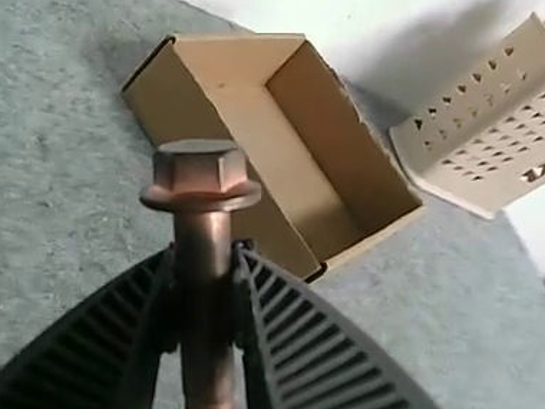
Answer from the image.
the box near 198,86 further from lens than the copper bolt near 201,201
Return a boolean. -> true
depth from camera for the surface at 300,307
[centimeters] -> ~10.9 centimeters
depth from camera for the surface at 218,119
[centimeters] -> ~33.6 centimeters
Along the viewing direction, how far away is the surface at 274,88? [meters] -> ~0.490 meters
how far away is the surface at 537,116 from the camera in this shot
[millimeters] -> ~575 millimeters
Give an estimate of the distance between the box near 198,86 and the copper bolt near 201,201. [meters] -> ~0.235 meters
